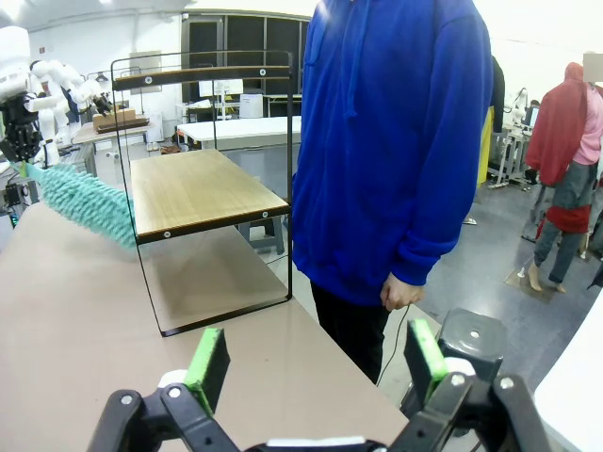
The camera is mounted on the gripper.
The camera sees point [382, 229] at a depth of 606 mm.
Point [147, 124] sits 2100 mm from the camera.
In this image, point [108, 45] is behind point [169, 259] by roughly 4197 mm.
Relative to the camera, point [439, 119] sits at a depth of 478 mm.
